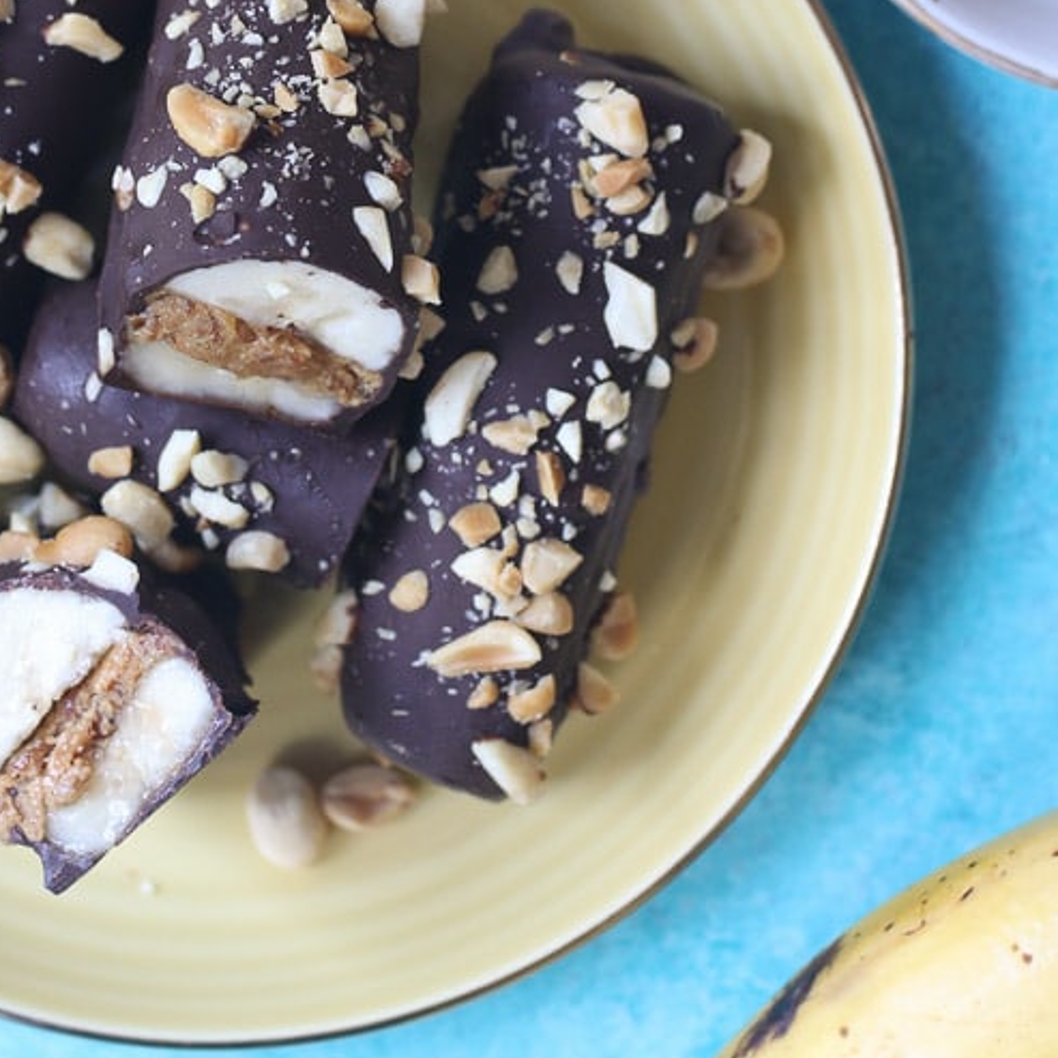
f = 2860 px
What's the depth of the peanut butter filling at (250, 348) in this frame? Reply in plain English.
From where the picture was taken, the peanut butter filling at (250, 348) is about 34.0 centimeters away.
